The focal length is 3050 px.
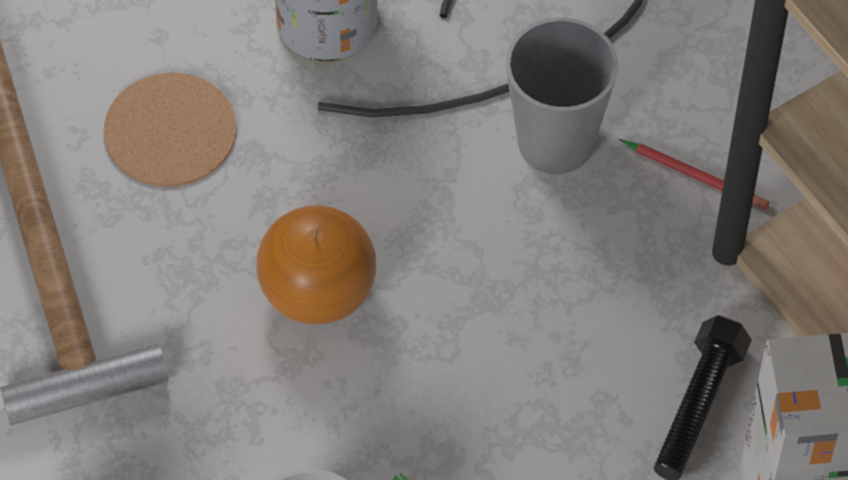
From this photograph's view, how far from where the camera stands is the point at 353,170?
7.087ft

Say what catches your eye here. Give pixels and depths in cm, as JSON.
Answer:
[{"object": "cup", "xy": [561, 80], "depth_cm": 215.5}, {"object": "bolt", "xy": [717, 355], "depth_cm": 206.0}]

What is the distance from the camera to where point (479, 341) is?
2.090 m

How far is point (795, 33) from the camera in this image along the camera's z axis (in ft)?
7.290

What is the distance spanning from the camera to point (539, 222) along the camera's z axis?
213.9 cm

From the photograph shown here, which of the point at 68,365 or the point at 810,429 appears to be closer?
the point at 810,429

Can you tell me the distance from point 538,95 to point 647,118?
83 mm

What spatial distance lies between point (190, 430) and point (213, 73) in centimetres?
28.9

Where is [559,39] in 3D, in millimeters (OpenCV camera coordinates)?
(94, -139, 2120)

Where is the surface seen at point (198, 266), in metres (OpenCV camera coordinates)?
(-0.157, 0.018, 2.119)

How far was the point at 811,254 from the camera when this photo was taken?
2.114 meters

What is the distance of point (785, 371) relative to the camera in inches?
73.96

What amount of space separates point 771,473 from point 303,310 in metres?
0.343

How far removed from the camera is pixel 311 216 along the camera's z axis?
2.055 meters

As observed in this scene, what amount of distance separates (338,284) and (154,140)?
8.25 inches

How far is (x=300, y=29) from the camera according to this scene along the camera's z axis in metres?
2.175

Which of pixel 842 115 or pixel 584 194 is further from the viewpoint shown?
pixel 584 194
